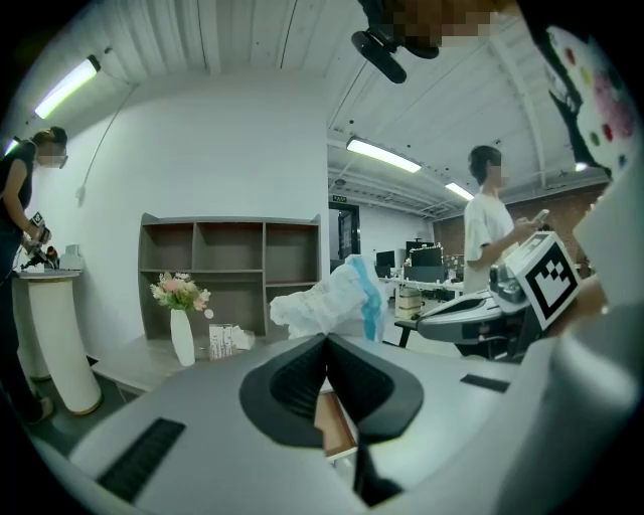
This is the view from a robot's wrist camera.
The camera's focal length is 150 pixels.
viewer distance to the point at [382, 224]: 393.2 cm
nearest to cam (the point at [351, 273]|the point at [248, 275]): the point at [351, 273]
deeper object, the point at [363, 222] vs the point at [302, 192]: the point at [363, 222]
the point at [390, 177] camera depth: 278.3 cm
line length the point at [382, 224] to the point at [351, 273]: 424.9 cm
range to the point at [202, 331]: 61.1 cm
